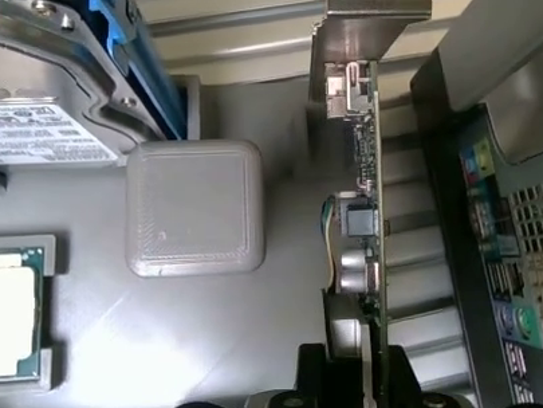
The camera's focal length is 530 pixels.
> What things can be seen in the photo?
A hard drive, a grey rounded-square object, a circuit board held on edge, part of a chip in a grey holder, and a computer part with colourful ports are in view.
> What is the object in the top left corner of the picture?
a hard drive
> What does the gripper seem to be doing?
It seems to be gripping a computer expansion card, perhaps to pick it up or place it among other computer parts.
> How far away does the grey tray at [221, 375] sit from the point where this was shot (cm)? Roughly is fine.
24 cm
